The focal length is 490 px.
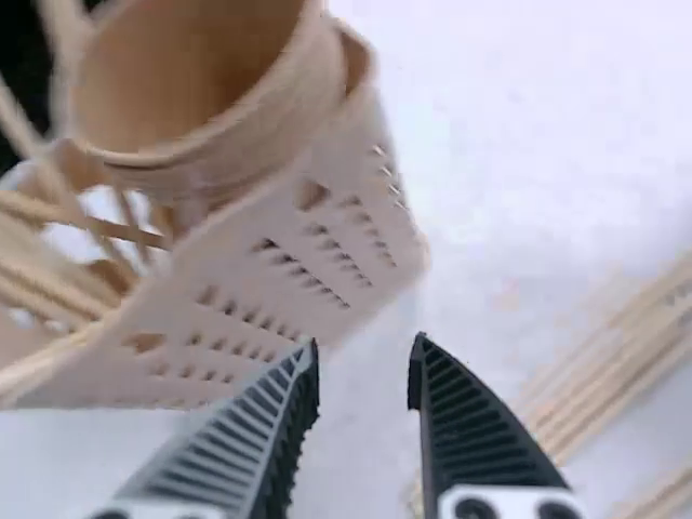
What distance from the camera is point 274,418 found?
0.10m

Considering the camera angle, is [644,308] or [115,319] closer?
[115,319]

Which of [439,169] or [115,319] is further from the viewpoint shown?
[439,169]

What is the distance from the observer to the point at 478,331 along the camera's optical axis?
248 mm

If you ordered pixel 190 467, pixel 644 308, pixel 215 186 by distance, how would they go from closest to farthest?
pixel 190 467 → pixel 215 186 → pixel 644 308

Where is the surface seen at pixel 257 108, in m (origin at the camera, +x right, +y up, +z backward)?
(-0.023, 0.039, -0.125)

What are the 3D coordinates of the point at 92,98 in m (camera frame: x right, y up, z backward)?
(-0.076, 0.049, -0.146)

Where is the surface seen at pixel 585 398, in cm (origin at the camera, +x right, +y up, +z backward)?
(10.9, -6.2, -22.4)

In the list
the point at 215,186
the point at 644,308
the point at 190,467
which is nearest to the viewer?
the point at 190,467

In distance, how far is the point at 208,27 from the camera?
0.16 meters

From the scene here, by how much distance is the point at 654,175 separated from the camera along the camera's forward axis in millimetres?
246

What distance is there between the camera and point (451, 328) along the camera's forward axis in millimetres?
254

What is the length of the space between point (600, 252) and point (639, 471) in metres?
0.10

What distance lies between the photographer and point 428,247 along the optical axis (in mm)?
271

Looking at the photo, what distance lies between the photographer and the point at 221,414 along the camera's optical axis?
0.322 feet

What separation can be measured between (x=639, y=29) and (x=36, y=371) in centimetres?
33.6

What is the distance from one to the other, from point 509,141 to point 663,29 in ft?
0.36

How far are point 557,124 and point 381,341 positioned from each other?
15.4 cm

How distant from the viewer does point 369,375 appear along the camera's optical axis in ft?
0.86

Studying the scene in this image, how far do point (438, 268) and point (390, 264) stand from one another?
32 millimetres

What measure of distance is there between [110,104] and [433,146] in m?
0.19

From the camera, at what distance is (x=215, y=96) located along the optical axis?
0.18m

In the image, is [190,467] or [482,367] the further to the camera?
[482,367]
